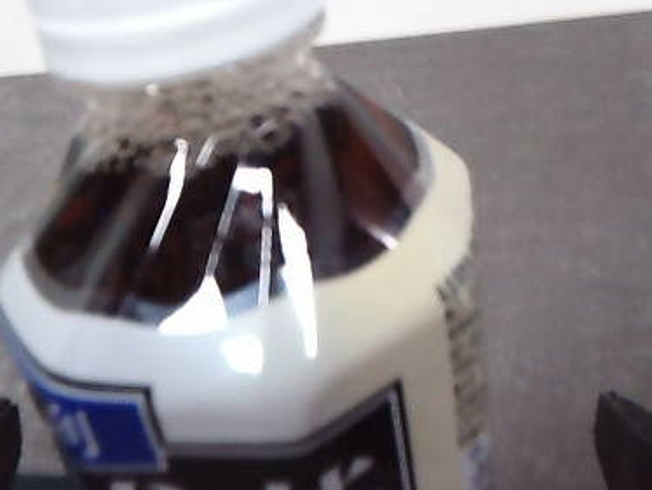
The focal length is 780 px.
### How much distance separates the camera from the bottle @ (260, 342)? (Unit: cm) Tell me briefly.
8.4 cm from the camera.

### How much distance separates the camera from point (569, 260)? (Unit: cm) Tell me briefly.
35.4 cm from the camera.

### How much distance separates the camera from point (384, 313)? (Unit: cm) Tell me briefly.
9.2 cm from the camera.

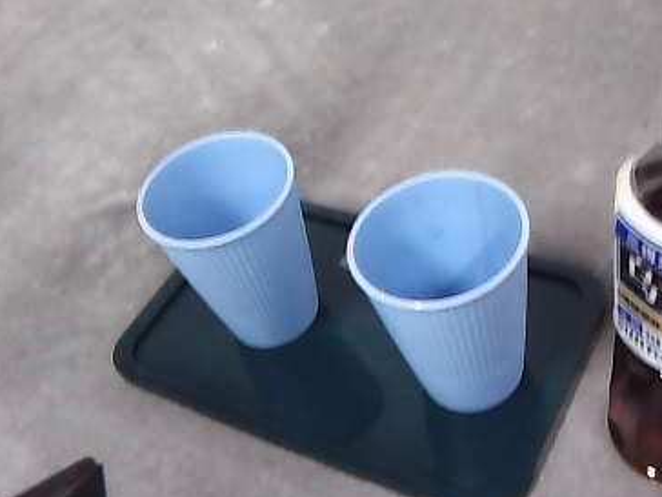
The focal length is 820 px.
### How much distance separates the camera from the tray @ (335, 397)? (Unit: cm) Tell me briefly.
44.6 cm from the camera.

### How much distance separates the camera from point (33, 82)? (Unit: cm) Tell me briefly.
74.4 cm from the camera.

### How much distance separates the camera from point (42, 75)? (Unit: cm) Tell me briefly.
75.0 cm from the camera.

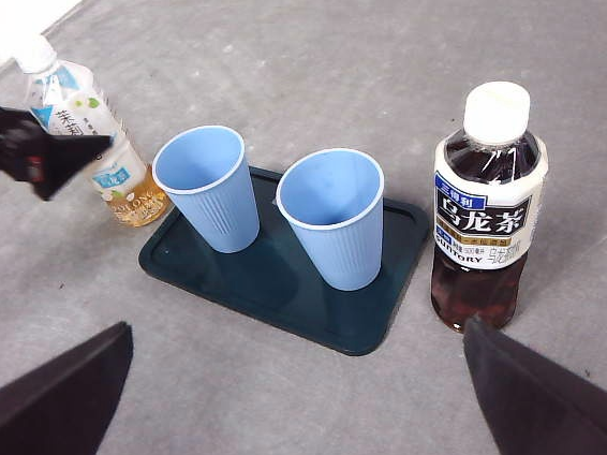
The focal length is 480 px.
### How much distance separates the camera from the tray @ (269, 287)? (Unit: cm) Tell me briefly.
44.5 cm from the camera.

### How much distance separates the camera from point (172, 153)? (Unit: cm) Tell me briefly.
43.7 cm from the camera.

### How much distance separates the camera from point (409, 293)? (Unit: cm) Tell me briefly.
41.9 cm from the camera.

